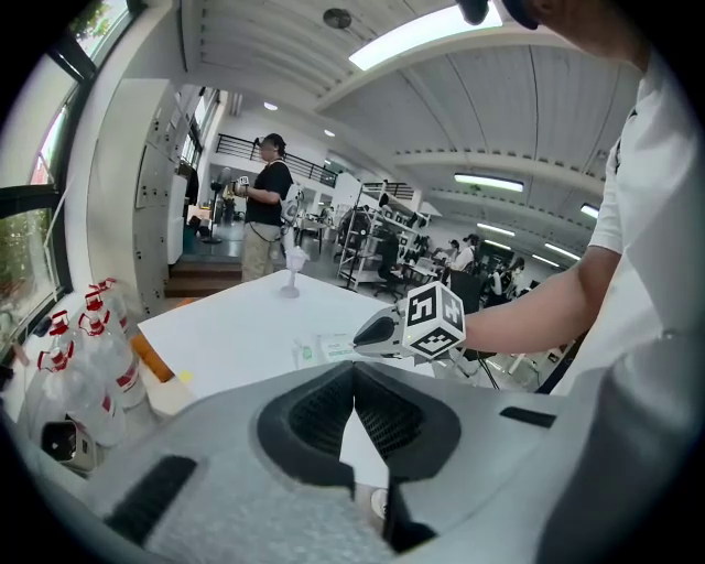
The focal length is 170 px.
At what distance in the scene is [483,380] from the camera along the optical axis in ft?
4.874

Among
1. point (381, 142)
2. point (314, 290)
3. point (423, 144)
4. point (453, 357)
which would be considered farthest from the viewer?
point (381, 142)

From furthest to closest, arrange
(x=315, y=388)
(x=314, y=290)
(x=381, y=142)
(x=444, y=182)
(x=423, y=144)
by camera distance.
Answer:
(x=444, y=182) → (x=381, y=142) → (x=423, y=144) → (x=314, y=290) → (x=315, y=388)

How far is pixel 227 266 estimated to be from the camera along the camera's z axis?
203.8 centimetres

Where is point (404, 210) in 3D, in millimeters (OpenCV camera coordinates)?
(1154, -1538, 3428)

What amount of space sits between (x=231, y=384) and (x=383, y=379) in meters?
0.306

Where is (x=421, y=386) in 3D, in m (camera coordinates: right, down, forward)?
(0.033, 0.051, 0.069)

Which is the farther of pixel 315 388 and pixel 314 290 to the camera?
pixel 314 290

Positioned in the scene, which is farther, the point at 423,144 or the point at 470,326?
the point at 423,144

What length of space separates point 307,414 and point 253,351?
341 millimetres

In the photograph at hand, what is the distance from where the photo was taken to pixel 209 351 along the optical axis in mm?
272

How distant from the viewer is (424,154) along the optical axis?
2.631m

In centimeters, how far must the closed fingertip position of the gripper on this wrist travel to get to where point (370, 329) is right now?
21.4

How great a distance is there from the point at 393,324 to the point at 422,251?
4.284 metres

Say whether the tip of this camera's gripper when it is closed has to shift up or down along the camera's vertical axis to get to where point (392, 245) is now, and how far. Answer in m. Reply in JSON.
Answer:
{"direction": "up", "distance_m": 0.796}

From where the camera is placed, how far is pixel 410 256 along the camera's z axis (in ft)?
12.874

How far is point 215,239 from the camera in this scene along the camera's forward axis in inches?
110.79

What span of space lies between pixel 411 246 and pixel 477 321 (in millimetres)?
4005

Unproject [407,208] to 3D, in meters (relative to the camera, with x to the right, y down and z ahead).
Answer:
(1.166, -1.539, 3.308)

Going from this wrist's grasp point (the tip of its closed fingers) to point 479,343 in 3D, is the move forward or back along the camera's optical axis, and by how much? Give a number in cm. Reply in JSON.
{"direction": "forward", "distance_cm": 10.7}

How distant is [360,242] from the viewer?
3.243 m

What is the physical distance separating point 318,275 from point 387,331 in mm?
2862

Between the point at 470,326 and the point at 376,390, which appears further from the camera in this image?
the point at 470,326

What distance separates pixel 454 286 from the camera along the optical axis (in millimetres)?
1424

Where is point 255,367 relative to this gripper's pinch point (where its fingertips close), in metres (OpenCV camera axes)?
(-0.204, 0.122, 0.177)

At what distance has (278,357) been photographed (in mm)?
332

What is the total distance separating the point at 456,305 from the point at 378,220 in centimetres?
323.9
